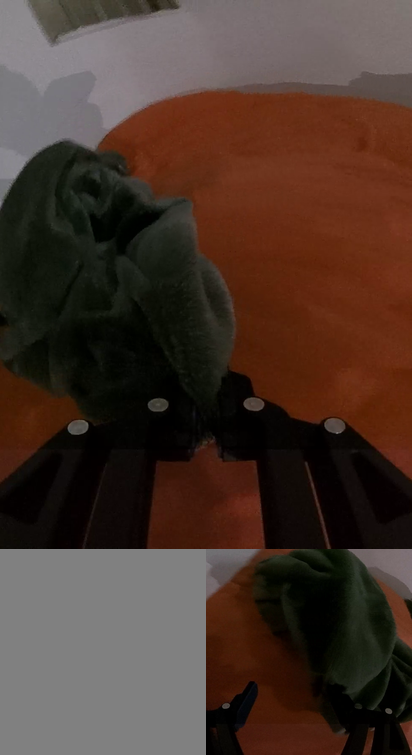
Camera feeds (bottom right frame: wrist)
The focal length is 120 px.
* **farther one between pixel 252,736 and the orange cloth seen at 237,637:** The orange cloth seen at 237,637
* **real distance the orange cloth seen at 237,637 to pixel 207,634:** 4.1 inches
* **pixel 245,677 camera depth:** 7.9 inches
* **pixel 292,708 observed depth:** 7.7 inches
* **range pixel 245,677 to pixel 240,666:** 1.1 inches
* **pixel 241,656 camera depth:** 8.5 inches
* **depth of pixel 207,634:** 8.4 inches
